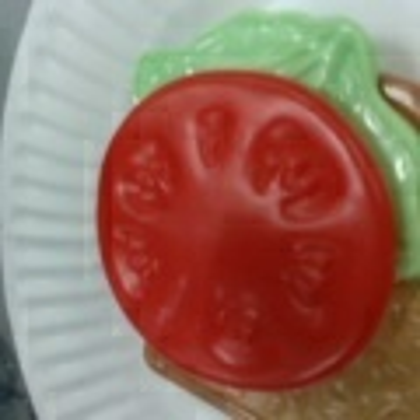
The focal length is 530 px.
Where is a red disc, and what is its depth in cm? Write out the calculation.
Pixel: (246, 232)
Edge pixels: (246, 75), (246, 386)
Size in the image = 386 - 75 = 311 px
Actual size ~ 6.1 cm
Depth = focal length * actual size / size in the image = 530 * 6.1 / 311 = 10.4 cm
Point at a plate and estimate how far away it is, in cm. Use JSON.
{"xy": [71, 89], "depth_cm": 13.9}
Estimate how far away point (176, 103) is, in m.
0.106
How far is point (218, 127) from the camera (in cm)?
10.3
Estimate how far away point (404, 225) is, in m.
0.096
